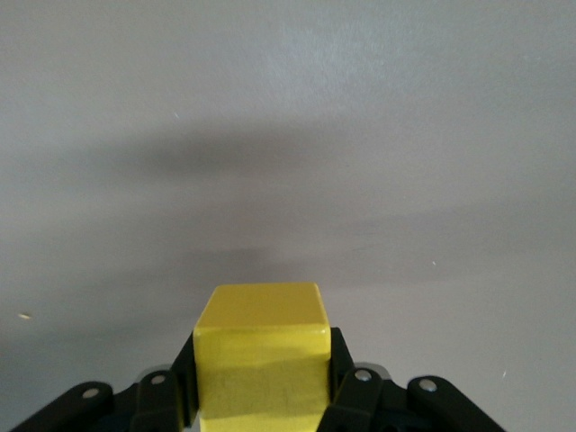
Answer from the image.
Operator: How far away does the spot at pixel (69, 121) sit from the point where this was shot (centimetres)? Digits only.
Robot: 22.2
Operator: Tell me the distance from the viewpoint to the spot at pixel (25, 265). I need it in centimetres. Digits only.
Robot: 25.1
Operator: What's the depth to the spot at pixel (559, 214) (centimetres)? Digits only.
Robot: 24.8
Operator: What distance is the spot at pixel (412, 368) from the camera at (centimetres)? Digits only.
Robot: 28.5
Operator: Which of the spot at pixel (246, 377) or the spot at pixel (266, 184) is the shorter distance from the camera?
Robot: spot at pixel (246, 377)
